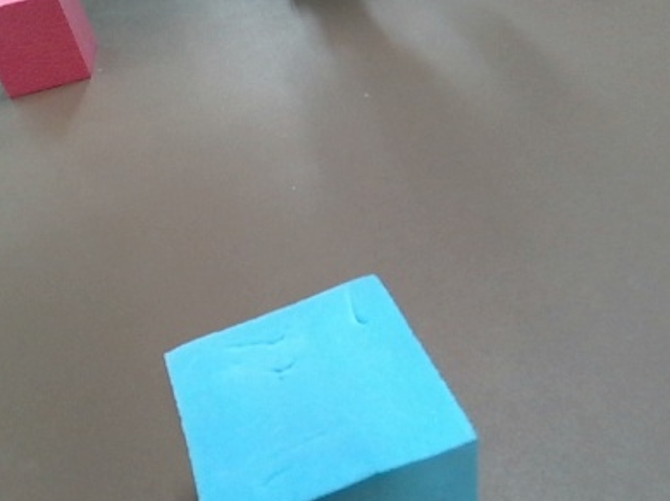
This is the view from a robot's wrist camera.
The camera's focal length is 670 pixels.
[request] how far is the surface at (429, 159) from the surface at (467, 235) in real life
[reply] 5.7 centimeters
[request] Relative to the camera, is the surface at (467, 235) farther off than the surface at (353, 83)?
[reply] No
[request] Could you estimate how far the surface at (534, 191) is from the camera?
[reply] 29.0 centimeters
